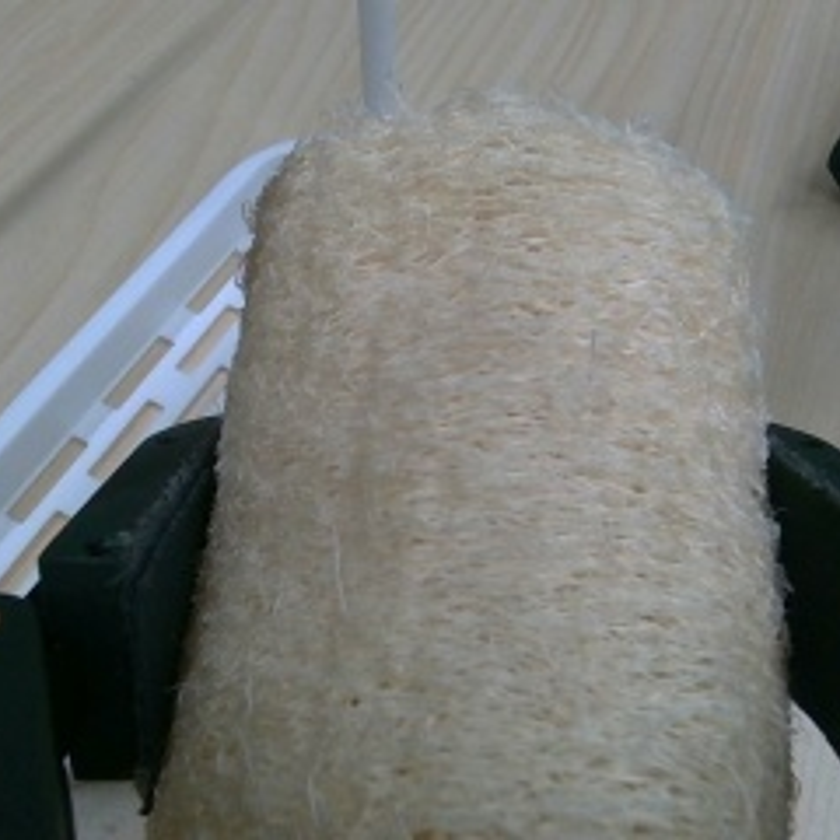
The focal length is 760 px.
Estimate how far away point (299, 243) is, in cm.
6.8
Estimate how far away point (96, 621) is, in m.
0.06
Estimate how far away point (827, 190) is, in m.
0.22
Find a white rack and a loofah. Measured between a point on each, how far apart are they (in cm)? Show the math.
White rack: at (89, 393), depth ≈ 17.3 cm
Loofah: at (491, 491), depth ≈ 5.5 cm
Difference in the image plane ≈ 8.0 cm
Depth difference = 17.3 - 5.5 = 11.8 cm
Total distance = sqrt(difference in the image plane^2 + depth difference^2) = sqrt(8.0^2 + 11.8^2) = 14.3 cm
